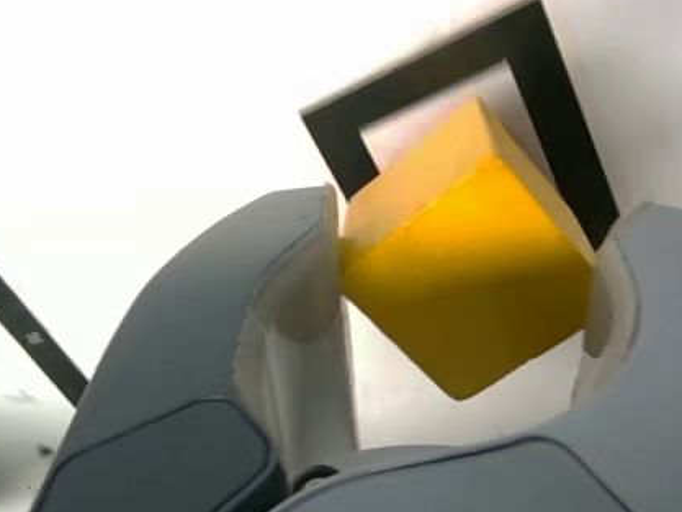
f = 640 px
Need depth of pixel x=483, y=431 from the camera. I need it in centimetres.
~31.5 centimetres.
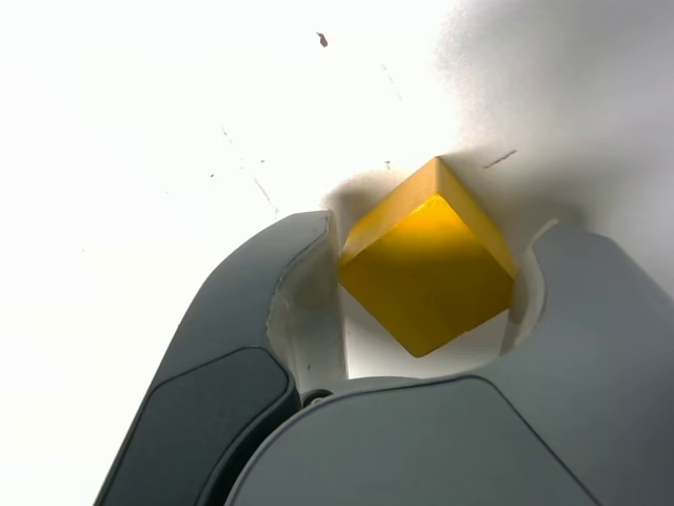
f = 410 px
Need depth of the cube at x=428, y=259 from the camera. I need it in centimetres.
~11.4 centimetres.
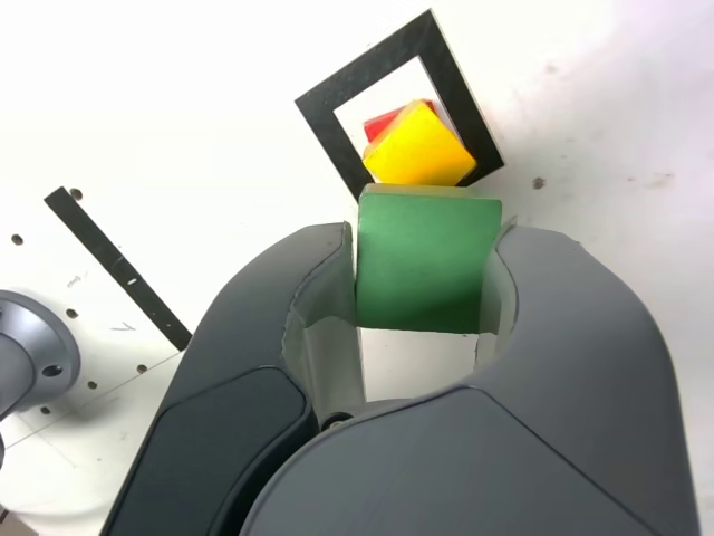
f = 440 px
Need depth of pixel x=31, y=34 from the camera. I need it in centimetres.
~26.5 centimetres.
